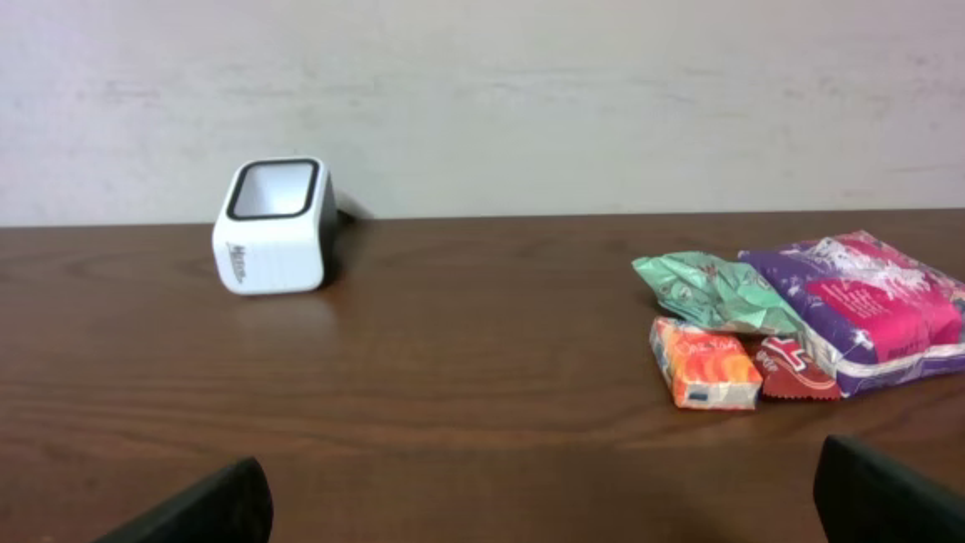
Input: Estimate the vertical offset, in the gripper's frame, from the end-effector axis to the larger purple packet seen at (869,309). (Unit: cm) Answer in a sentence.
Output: The TCP, moving up or down in the gripper frame to center on the larger purple packet seen at (869,309), needs to go 7.6 centimetres down.
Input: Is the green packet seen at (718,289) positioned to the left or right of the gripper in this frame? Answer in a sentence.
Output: Relative to my fingers, the green packet seen at (718,289) is on my right.
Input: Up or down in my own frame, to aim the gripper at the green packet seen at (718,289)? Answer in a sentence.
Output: In the end effector's frame, the vertical direction toward the green packet seen at (718,289) is down.
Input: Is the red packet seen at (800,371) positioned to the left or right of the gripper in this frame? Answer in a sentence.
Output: Relative to my fingers, the red packet seen at (800,371) is on my right.
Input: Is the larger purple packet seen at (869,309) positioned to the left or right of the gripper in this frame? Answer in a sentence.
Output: Relative to my fingers, the larger purple packet seen at (869,309) is on my right.
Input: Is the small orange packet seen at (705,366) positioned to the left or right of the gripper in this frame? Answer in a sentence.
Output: Relative to my fingers, the small orange packet seen at (705,366) is on my right.
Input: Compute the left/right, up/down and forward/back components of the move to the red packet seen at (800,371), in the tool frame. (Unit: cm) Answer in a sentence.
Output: The fingertips will meet the red packet seen at (800,371) after a gripper-frame move of 17.0 centimetres right, 11.2 centimetres down and 22.0 centimetres forward.
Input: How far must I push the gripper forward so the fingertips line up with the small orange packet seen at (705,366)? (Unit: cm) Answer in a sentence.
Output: Looking down the gripper's axis, the fingertips are behind the small orange packet seen at (705,366) by 22.1 centimetres.
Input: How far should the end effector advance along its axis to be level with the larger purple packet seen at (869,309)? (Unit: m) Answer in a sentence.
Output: Counting only the direction the gripper points, the larger purple packet seen at (869,309) is ahead of the jaw tips by 0.236 metres.
